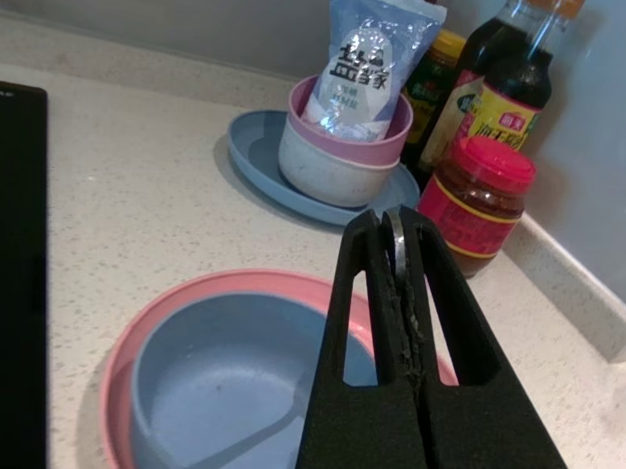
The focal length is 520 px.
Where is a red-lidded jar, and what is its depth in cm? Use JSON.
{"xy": [479, 199], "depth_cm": 44.1}
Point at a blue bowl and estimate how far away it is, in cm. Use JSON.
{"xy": [218, 400], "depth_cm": 27.8}
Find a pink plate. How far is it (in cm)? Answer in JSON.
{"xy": [117, 369], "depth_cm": 25.9}
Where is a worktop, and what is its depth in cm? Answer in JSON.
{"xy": [161, 192], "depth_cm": 43.1}
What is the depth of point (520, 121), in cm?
49.7
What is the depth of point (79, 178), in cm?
40.7
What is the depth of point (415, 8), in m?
0.477
